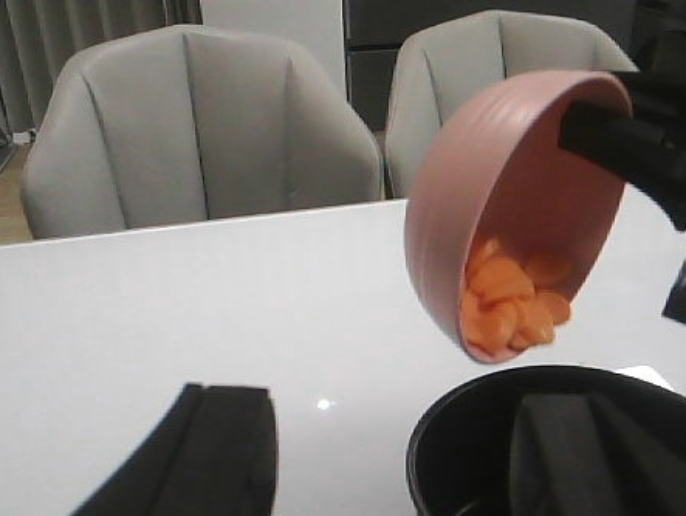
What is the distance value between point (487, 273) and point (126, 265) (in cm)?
52.0

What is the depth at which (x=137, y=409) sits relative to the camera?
0.570 meters

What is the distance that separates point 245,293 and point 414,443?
371 mm

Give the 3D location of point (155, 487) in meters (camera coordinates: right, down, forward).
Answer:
(-0.020, 0.025, 0.084)

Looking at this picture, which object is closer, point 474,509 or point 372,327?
point 474,509

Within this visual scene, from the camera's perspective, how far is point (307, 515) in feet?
1.503

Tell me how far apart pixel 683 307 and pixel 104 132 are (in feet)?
3.039

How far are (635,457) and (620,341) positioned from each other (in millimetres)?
564

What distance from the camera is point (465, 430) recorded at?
1.415 ft

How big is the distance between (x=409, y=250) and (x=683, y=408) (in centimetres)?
19.2

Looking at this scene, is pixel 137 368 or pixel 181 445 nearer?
pixel 181 445

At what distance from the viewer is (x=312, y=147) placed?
1.116 m

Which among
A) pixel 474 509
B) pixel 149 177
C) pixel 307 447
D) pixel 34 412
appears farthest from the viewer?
pixel 149 177

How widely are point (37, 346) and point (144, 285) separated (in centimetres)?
12.1

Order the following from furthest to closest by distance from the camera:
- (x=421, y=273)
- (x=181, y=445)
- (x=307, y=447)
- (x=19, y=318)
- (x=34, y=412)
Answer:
1. (x=19, y=318)
2. (x=34, y=412)
3. (x=307, y=447)
4. (x=421, y=273)
5. (x=181, y=445)

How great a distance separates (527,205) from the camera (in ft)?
1.224

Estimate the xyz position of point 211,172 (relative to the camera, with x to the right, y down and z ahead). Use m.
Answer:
(-0.197, -0.128, 1.159)

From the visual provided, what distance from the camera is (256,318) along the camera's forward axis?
2.237ft

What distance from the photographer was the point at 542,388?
1.416ft

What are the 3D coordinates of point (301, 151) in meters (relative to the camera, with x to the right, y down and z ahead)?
(-0.061, -0.157, 1.125)

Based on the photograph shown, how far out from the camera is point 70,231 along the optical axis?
1.020 meters

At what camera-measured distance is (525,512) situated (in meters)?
0.107

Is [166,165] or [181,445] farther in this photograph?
[166,165]
